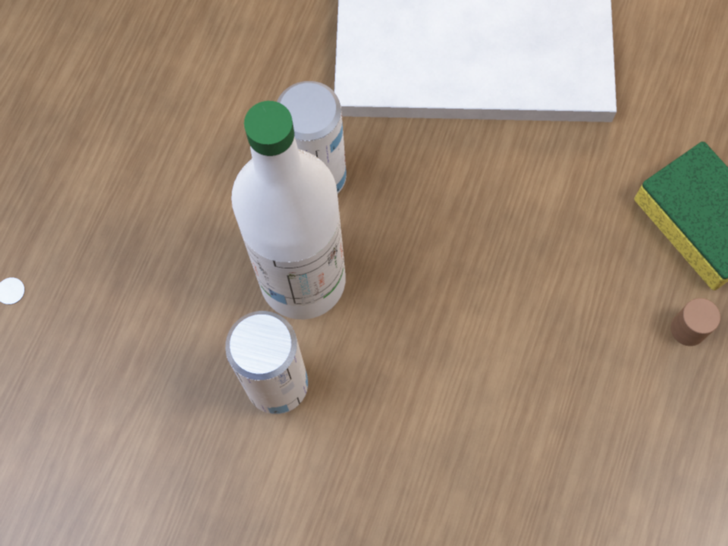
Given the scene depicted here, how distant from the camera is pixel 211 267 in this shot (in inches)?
37.16

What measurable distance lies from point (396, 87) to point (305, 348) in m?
0.255

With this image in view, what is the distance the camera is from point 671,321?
3.021 ft

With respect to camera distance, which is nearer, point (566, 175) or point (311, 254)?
point (311, 254)

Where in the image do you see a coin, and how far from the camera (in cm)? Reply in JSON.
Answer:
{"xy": [11, 290], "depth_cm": 93.7}

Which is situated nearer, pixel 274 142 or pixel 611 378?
pixel 274 142

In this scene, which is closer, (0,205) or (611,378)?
(611,378)

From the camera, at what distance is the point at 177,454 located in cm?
89.0

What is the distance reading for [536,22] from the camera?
99.5 centimetres

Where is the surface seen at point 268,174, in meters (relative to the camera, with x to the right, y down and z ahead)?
(-0.062, -0.065, 0.692)

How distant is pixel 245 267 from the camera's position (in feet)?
3.095

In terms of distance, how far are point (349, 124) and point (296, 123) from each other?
154 mm

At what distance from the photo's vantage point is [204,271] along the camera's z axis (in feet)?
3.092

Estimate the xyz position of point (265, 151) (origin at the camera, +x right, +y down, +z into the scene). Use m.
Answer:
(-0.061, -0.076, 0.659)

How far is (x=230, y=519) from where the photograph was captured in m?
0.872

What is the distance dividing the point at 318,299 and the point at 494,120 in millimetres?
250

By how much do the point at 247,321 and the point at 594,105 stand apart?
39.4 centimetres

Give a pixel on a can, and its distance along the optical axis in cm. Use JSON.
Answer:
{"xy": [268, 361], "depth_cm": 77.7}

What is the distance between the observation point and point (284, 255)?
2.529 ft
